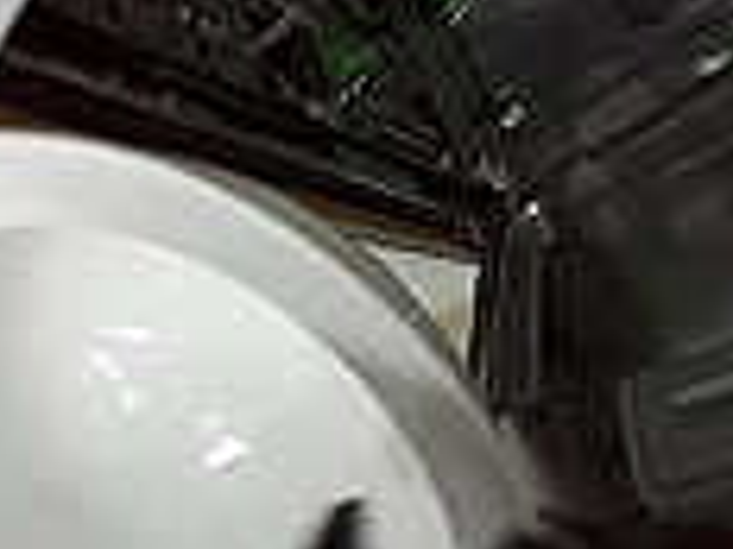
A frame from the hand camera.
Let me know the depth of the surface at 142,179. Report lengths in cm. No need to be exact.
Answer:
About 10 cm
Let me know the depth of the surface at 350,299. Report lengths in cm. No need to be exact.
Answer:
About 10 cm
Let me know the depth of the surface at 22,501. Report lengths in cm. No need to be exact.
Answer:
About 15 cm
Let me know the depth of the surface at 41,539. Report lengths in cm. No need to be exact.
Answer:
About 15 cm
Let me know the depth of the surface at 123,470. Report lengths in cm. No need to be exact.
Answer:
About 15 cm
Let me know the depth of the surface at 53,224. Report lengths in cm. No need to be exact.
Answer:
About 11 cm
